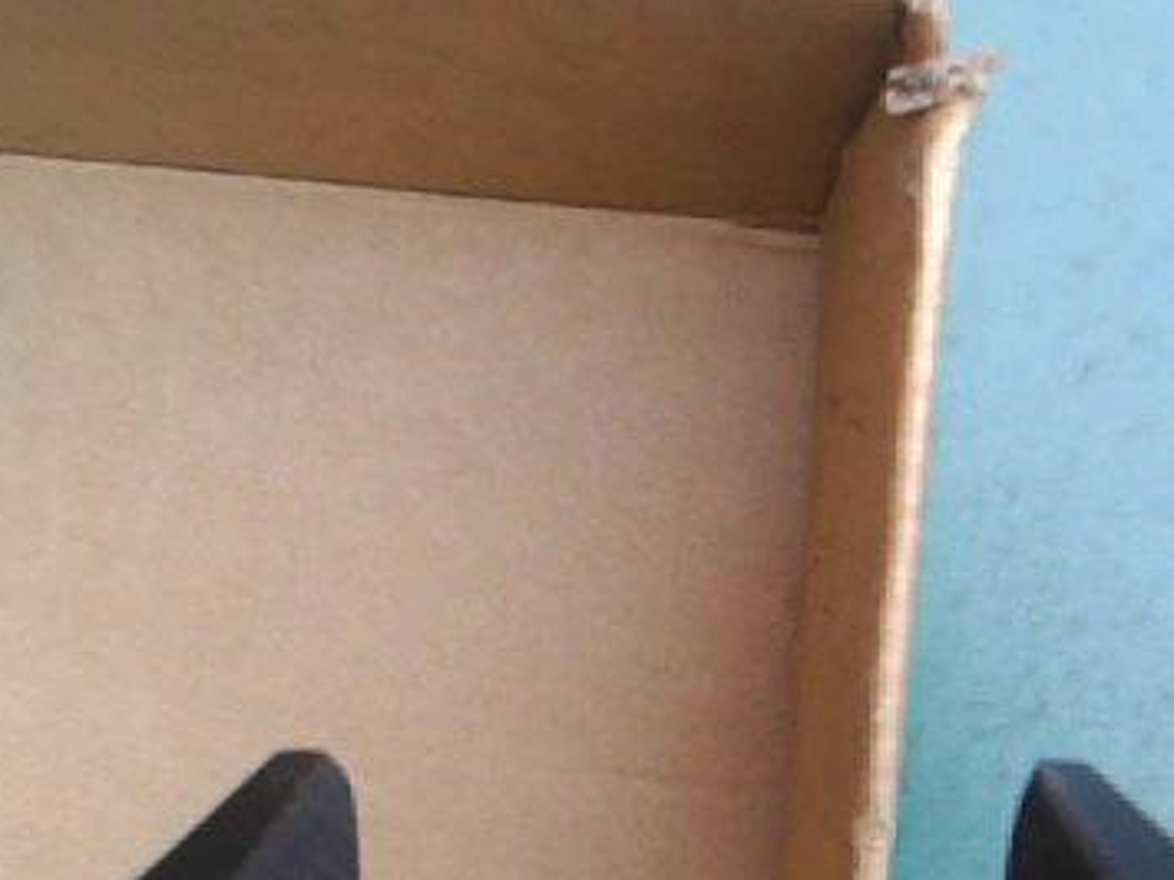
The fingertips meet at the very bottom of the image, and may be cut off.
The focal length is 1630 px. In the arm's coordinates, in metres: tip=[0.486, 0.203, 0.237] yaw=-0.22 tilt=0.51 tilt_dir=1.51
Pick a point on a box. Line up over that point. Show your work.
Box: pixel (196, 339)
Going straight down, the gripper lands at: (741, 766)
Error right in the image ~ -0.093 m
Error up in the image ~ 0.069 m
Image right, in the arm's axes = (cos(yaw), sin(yaw)) = (cos(-0.22), sin(-0.22)) = (0.976, -0.218)
Image up, in the arm's axes = (-sin(yaw), cos(yaw)) = (0.218, 0.976)
Move = error right * image right + error up * image up = -0.093 * (0.976, -0.218) + 0.069 * (0.218, 0.976) = (-0.076, 0.088) m
New position = tip + move = (0.486, 0.203) + (-0.076, 0.088) = (0.410, 0.291) m
Length of the move = sqrt((-0.076)**2 + 0.088**2) = 0.116 m
Already lined up (within 0.02 m)? 0.116 >= 0.02, so no
